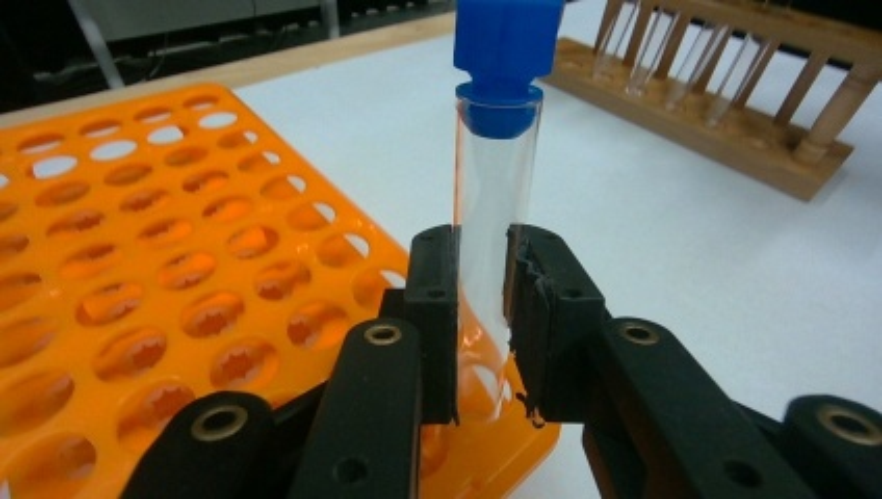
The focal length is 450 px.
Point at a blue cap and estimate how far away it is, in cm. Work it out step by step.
Pixel: (506, 28)
Edge pixels: (462, 69), (550, 69)
Span in the image = 550 - 462 = 88 px
True span ~ 1.2 cm
Distance = focal length * true span / span in the image = 450 * 1.2 / 88 = 6.1 cm
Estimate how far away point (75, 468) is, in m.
0.103
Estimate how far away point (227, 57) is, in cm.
183.5
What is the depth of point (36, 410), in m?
0.112
